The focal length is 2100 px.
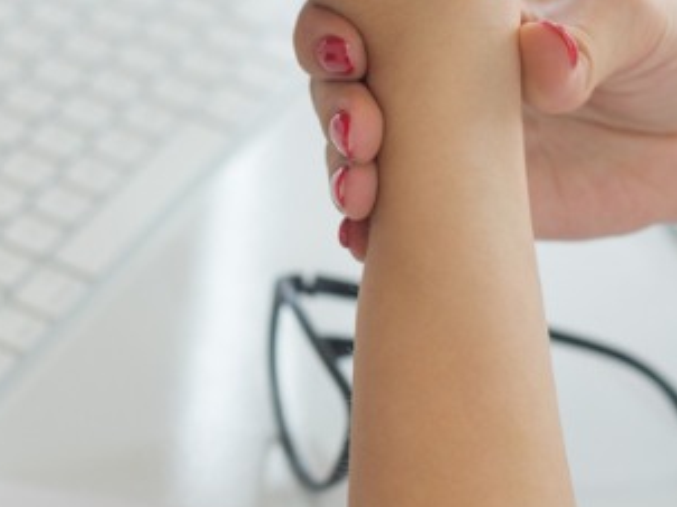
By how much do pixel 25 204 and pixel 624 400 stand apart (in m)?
0.24

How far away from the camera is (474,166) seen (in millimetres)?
672

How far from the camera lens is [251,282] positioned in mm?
811

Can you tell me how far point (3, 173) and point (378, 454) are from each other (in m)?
0.25

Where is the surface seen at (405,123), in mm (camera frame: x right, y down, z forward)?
(21, -41, 674)

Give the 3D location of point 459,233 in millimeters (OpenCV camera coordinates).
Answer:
(37, -6, 660)

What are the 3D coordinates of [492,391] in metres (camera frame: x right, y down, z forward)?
(0.05, 0.04, 0.64)

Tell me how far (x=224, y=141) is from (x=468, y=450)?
10.2 inches

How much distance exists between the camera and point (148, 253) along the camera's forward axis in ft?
2.66

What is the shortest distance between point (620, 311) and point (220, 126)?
6.9 inches

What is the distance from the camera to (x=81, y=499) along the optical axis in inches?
28.0

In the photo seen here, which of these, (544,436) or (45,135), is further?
(45,135)

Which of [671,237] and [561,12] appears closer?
[561,12]

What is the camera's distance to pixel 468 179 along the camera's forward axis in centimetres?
67

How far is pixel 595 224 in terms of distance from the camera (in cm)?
80

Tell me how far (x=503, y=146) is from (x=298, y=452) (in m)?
0.14

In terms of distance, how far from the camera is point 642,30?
28.3 inches

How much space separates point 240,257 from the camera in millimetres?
819

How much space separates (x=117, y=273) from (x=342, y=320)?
88 millimetres

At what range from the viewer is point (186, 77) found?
0.87m
